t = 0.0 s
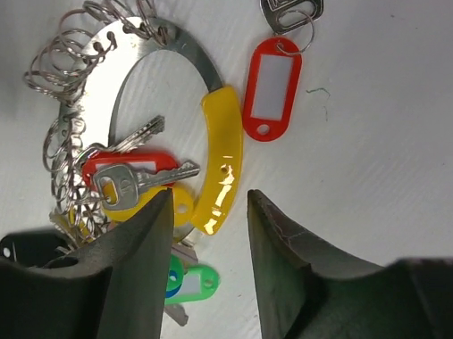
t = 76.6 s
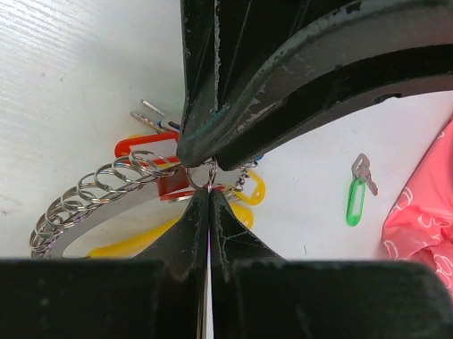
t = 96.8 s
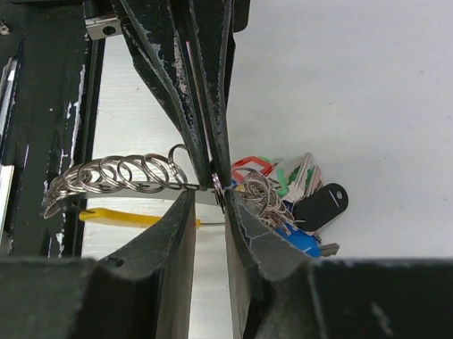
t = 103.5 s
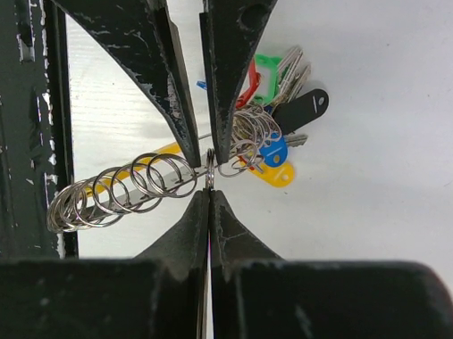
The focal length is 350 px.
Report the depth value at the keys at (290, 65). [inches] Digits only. 9.7
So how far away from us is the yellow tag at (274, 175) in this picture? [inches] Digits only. 10.9
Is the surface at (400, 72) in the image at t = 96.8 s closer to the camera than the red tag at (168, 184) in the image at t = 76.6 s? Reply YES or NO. NO
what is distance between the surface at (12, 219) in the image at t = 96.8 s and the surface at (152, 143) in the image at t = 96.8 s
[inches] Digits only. 4.7
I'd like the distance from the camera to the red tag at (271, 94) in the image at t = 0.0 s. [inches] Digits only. 6.4
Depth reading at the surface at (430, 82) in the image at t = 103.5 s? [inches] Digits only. 9.9
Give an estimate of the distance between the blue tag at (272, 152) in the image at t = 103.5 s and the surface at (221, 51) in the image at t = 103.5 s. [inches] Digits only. 6.4
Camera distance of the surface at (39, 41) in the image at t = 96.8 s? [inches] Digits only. 11.8
